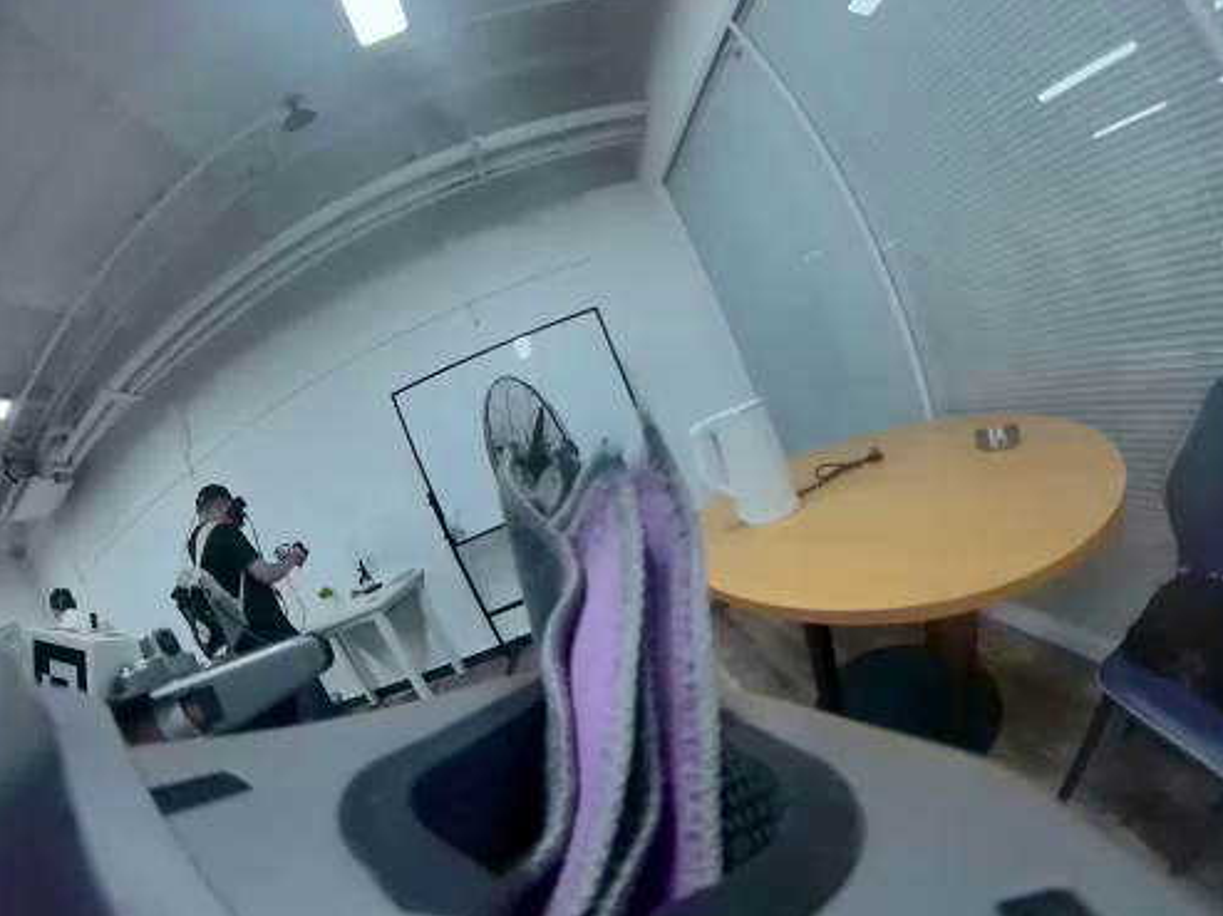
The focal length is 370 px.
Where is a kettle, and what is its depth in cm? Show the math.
Location: (742, 462)
Opposite edges: (706, 482), (783, 452)
Span in pixels = √((783 − 706)² + (482 − 452)²) = 83 px
True span ≈ 18.0 cm
Depth = focal length × true span ÷ span in pixels = 370 × 18.0 ÷ 83 = 80.2 cm
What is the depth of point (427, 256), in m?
2.056
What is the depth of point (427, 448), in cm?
189.1
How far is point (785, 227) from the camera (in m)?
1.259
